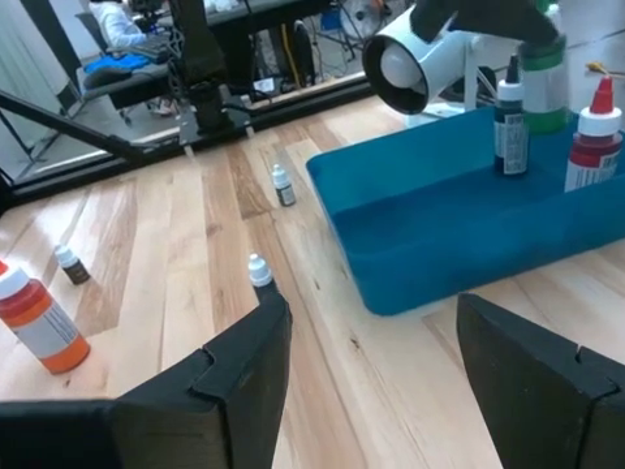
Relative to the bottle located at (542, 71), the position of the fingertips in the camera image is lower.
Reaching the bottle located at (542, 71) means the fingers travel 5.8 inches right, 2.4 inches up and 9.9 inches forward.
